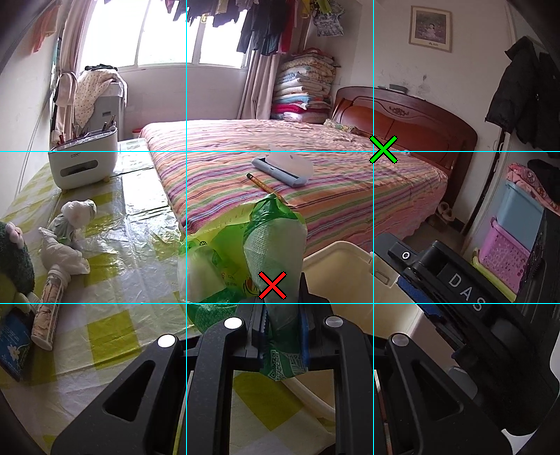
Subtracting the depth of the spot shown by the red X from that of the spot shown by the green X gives 144.5 cm.
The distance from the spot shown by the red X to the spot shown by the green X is 180.4 cm.
